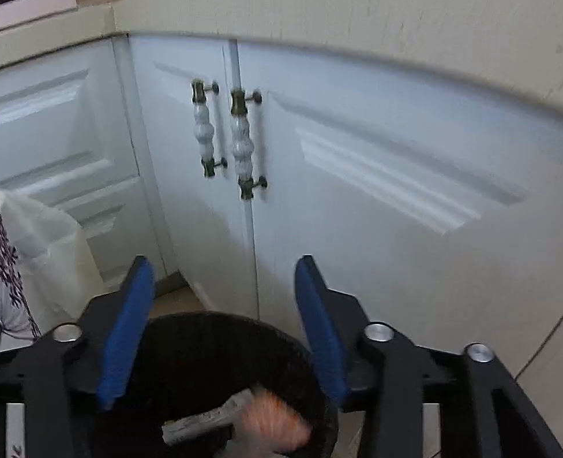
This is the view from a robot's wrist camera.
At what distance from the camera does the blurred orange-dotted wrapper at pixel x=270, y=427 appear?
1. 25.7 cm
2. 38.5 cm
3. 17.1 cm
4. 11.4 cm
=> 2.
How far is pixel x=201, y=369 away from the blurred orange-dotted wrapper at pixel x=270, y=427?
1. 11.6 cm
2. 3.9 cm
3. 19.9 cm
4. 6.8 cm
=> 1.
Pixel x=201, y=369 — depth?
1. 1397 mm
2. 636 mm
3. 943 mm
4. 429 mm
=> 4.
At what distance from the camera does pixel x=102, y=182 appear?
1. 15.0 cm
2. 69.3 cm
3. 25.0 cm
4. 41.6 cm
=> 2.
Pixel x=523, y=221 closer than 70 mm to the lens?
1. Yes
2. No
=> 2.
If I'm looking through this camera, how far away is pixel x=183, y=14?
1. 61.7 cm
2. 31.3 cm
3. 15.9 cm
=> 2.
